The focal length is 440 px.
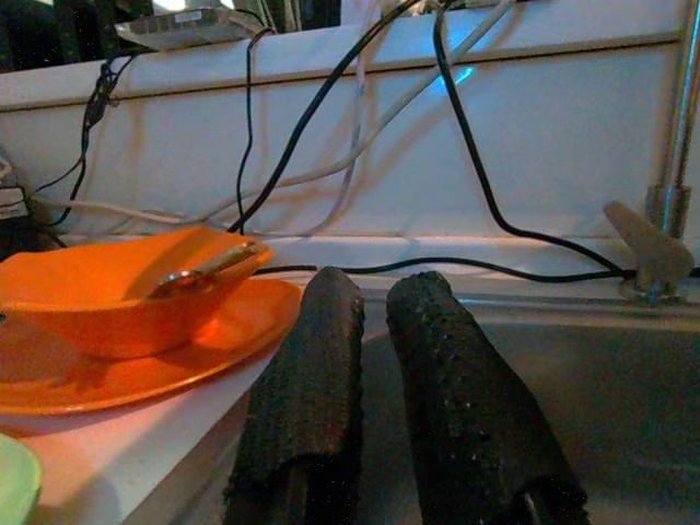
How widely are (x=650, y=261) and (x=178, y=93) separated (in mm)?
460

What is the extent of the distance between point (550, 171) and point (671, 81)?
0.350ft

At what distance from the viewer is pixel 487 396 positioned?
62 millimetres

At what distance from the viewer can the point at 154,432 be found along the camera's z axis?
0.224m

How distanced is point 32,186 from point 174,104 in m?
0.248

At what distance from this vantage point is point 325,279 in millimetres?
98

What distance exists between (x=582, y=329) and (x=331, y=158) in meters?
0.263

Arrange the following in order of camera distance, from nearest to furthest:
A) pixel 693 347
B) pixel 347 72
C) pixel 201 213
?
1. pixel 693 347
2. pixel 347 72
3. pixel 201 213

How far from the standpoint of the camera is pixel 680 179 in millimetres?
325

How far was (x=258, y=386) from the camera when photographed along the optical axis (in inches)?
2.65

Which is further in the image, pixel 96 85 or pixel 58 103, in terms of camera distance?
pixel 58 103

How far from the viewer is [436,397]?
65mm

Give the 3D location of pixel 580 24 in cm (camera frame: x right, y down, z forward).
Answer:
(17.8, -17.9, 33.9)

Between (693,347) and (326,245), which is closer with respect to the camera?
(693,347)

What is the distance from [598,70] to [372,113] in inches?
7.42

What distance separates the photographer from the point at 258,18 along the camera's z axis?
449 mm

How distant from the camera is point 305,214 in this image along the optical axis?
457 mm

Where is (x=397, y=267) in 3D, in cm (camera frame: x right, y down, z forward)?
(4.6, 1.3, 43.4)

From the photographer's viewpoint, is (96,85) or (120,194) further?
(120,194)

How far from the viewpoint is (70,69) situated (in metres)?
0.482

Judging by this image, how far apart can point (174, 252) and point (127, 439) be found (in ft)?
0.641

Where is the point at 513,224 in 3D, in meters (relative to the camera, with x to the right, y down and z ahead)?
(0.148, -0.027, 0.400)

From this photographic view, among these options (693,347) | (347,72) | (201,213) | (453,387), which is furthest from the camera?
(201,213)
